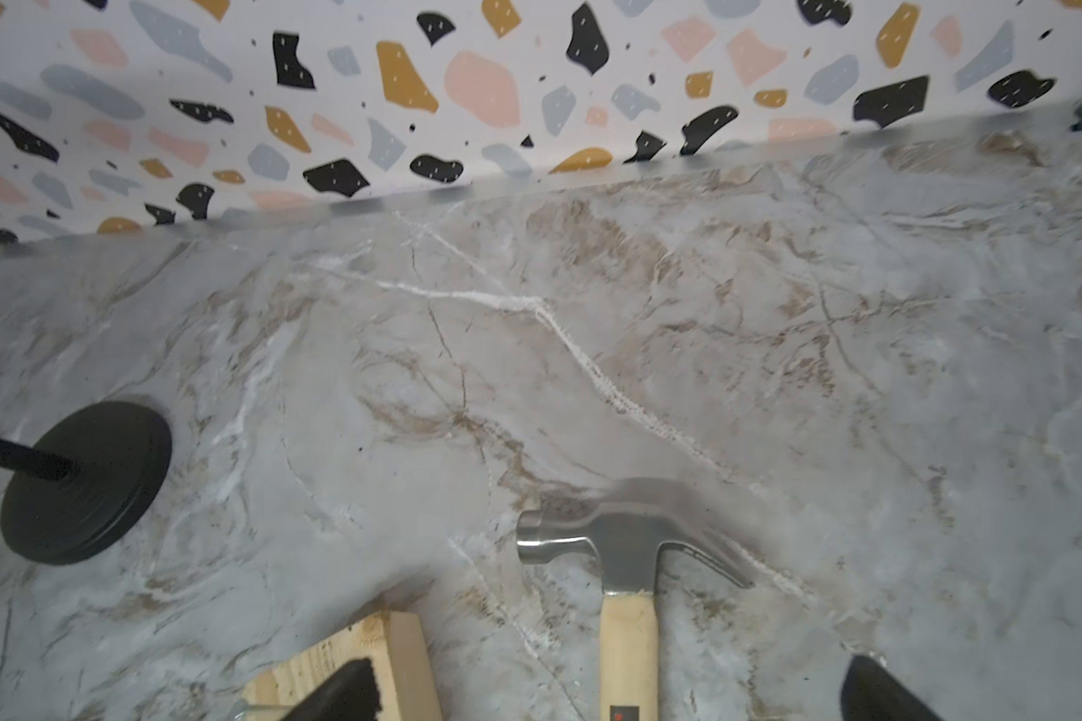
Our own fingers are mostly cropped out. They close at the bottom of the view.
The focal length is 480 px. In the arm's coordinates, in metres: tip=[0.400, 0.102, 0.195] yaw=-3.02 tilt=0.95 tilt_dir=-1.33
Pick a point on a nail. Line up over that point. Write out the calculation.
Nail: at (247, 707)
Where the gripper would land: (664, 681)
Gap right in the picture ≈ -0.206 m
Gap up in the picture ≈ -0.014 m
Picture right, in the arm's axes = (cos(yaw), sin(yaw)) = (cos(-3.02), sin(-3.02)) = (-0.993, -0.121)
Picture up, in the arm's axes = (-sin(yaw), cos(yaw)) = (0.121, -0.993)
Move = gap right × picture right + gap up × picture up = -0.206 × (-0.993, -0.121) + (-0.014) × (0.121, -0.993) = (0.203, 0.039) m
Target = tip + move = (0.400, 0.102) + (0.203, 0.039) = (0.603, 0.141) m
Length of the move = √(0.203² + 0.039²) = 0.207 m
Lined up before the move (within 0.02 m)? 0.207 ≥ 0.02, so no
